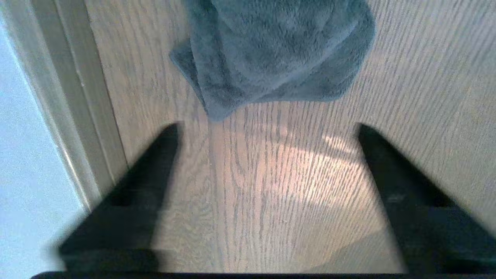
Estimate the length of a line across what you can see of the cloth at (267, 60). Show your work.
Physical span ≈ 18.0 cm
Opposite edges: (172, 60), (363, 60)
Span in the image = 363 − 172 = 191 px
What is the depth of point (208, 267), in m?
0.45
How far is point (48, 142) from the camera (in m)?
0.23
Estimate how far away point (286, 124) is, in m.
0.28
